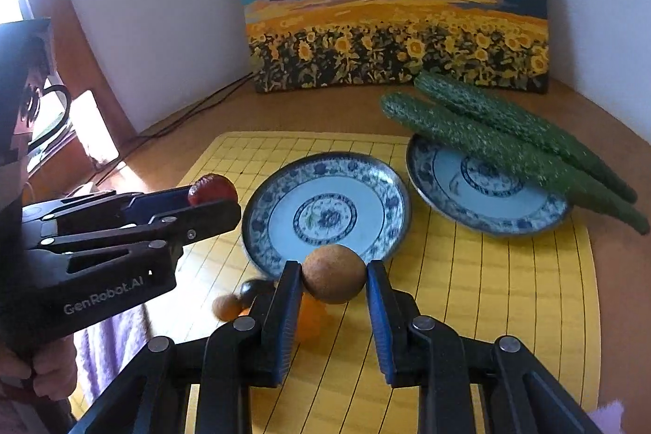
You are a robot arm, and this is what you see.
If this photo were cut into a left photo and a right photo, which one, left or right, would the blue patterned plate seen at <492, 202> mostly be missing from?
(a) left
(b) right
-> a
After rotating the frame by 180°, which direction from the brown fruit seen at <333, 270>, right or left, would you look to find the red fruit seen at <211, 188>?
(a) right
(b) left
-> a
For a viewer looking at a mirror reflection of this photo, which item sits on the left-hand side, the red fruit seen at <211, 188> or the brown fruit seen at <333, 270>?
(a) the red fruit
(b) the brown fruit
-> b
